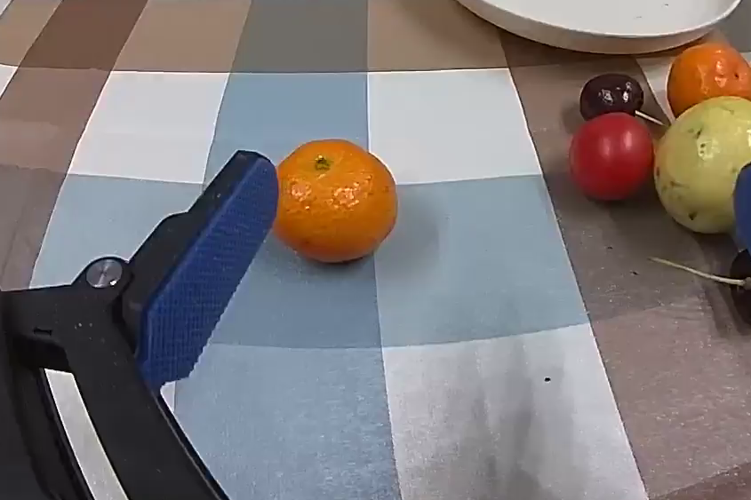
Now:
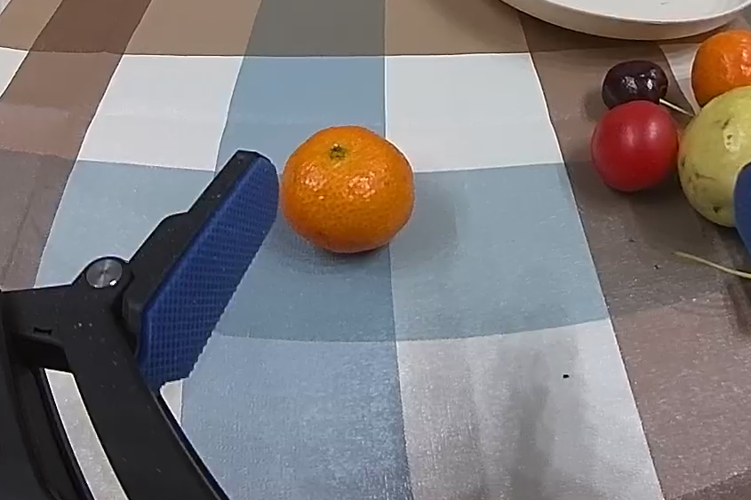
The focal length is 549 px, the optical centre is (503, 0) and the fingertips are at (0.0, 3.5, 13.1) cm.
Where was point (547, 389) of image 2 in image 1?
[530, 392]
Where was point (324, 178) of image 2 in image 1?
[309, 188]
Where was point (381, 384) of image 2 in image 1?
[367, 388]
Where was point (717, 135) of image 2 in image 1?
[691, 144]
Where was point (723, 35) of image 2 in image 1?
[699, 48]
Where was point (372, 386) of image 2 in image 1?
[358, 391]
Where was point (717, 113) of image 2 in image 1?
[690, 123]
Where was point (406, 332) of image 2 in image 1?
[391, 338]
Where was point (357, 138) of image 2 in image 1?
[341, 151]
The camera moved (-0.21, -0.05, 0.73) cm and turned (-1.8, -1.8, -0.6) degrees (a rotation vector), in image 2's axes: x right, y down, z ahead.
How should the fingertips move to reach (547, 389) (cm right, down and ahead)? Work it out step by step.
In image 1: (530, 392)
Lens distortion: noticeable, but triangulation still works here
Corrected for the turn = (530, 392) rotated by (1.8, 1.8, 0.6) degrees = (543, 368)
Shift in y = 368 − 389 = -21 px
Pixels from centre = 368 − 0 = 368 px
Depth = (focal length × move down − pixels from centre × move ahead) / shift = (549 × (-0.05) − 368 × 0.73) / (-21) = (-27.45 − 268.64) / (-21) = -296.09 / (-21) = 14.1 cm
Right of the camera ≈ 1.4 cm
Down from the camera ≈ 12.3 cm
From the fingertips = (right, down, depth) − fingertips = (1.4, 12.3, 14.1) − (0.0, 3.5, 13.1) = (1.4, 8.8, 1.0) cm
Would closing now pinch that exact spot? no
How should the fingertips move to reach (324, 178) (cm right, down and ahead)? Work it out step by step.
In image 1: (309, 188)
Lens distortion: too large to triangulate
Depth by eye ≈ 16.7 cm
Right of the camera ≈ -5.9 cm
Down from the camera ≈ 5.9 cm
From the fingertips = (right, down, depth) − fingertips = (-5.9, 5.9, 16.7) − (0.0, 3.5, 13.1) = (-5.9, 2.4, 3.6) cm
Would closing now pinch that exact spot? no
